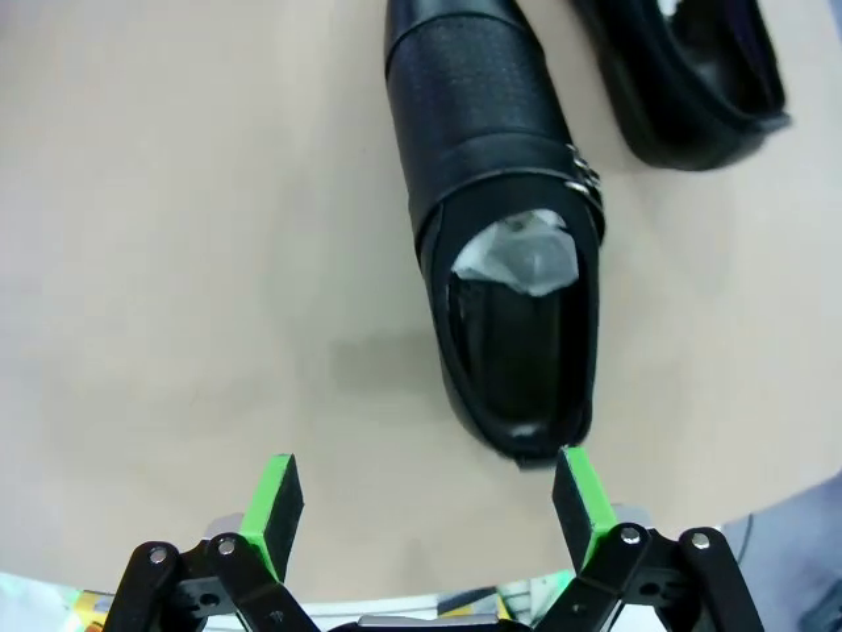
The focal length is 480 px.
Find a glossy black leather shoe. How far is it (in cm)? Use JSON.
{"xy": [507, 263], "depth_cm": 17.7}
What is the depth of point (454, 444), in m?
0.286
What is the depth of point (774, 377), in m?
0.285
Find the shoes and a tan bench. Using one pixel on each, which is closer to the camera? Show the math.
Shoes: pixel (480, 119), depth ≈ 17.7 cm
Tan bench: pixel (199, 263), depth ≈ 25.7 cm
Comparison: 17.7 < 25.7
Closer to the camera: shoes
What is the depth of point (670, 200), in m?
0.257
